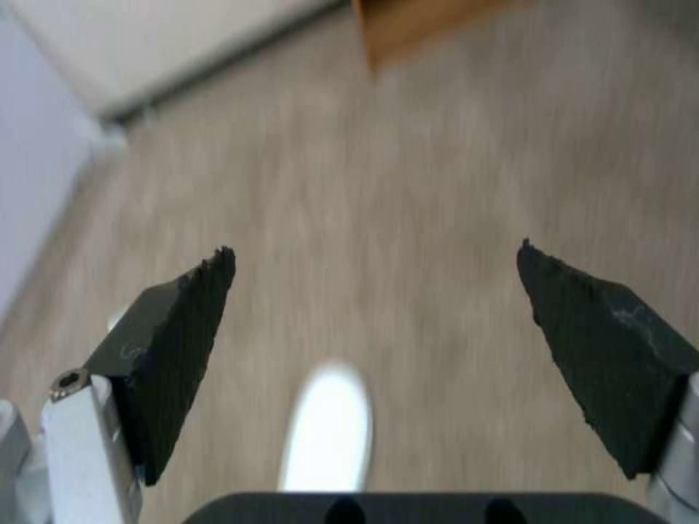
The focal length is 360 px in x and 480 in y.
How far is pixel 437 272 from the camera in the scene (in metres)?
0.548

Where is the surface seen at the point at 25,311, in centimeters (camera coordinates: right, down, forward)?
(-82.7, 9.5, 89.3)

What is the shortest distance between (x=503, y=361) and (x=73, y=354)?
0.849 metres

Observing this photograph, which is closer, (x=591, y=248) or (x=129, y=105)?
(x=591, y=248)

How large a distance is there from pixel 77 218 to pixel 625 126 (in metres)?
1.323

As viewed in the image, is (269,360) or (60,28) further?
(60,28)

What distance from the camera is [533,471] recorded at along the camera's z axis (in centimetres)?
38.8

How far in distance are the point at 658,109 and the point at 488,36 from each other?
1.141 ft

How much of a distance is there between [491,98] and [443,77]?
127mm

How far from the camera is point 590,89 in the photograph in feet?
2.008

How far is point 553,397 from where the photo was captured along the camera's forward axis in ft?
1.359

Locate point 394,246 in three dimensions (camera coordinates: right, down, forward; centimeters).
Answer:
(7.4, -2.0, 60.1)

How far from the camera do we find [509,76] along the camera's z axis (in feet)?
2.288

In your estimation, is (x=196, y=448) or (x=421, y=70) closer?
(x=196, y=448)

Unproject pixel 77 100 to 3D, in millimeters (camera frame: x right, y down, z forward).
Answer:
(-937, -416, 1206)

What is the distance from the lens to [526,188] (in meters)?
0.562

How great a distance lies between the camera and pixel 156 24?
111.8cm

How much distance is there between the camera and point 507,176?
58.7 cm

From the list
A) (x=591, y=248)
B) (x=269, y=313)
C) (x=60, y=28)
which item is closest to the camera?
(x=591, y=248)

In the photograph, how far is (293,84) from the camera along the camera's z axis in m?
0.972

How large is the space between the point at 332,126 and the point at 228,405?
507 mm

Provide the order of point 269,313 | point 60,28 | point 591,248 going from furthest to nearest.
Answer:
1. point 60,28
2. point 269,313
3. point 591,248

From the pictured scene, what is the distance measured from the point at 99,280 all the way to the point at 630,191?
42.15 inches
